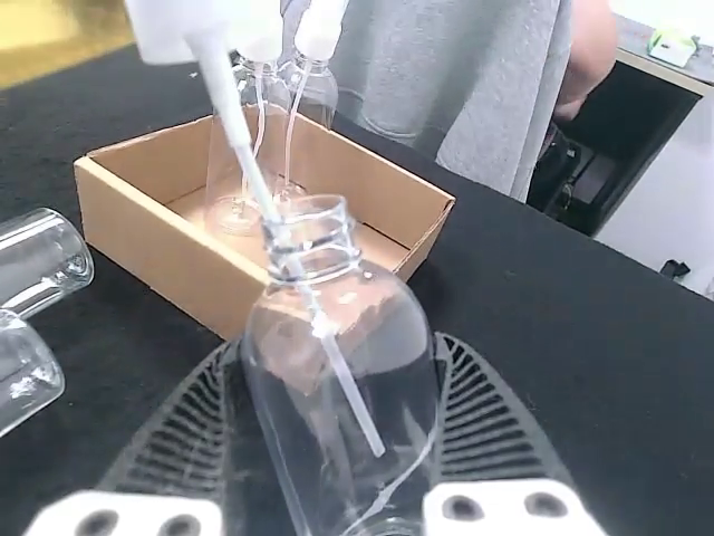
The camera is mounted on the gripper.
range to point (396, 78) (m): 0.656
range delta point (471, 156) minus point (494, 191) (m): 0.242
viewer distance to point (85, 501) (m): 0.080
farther from viewpoint point (205, 229) vs point (531, 127): point (531, 127)
point (90, 482) depth (from camera) (m): 0.185
